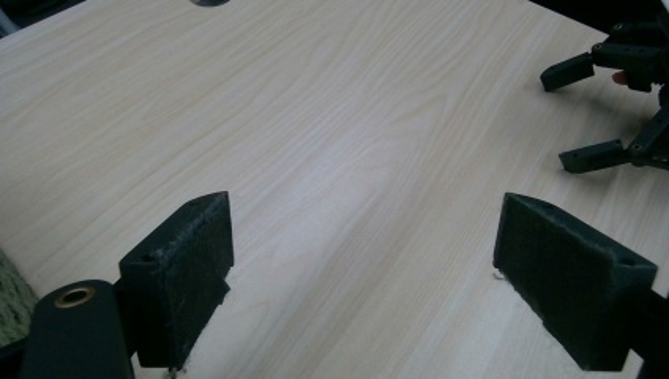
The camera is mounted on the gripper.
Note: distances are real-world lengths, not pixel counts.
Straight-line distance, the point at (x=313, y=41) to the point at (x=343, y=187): 17 cm.
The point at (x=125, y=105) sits 29 cm from the camera.
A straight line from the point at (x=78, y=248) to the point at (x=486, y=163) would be 31 cm long.
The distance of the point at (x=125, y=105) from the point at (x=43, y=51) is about 11 cm.
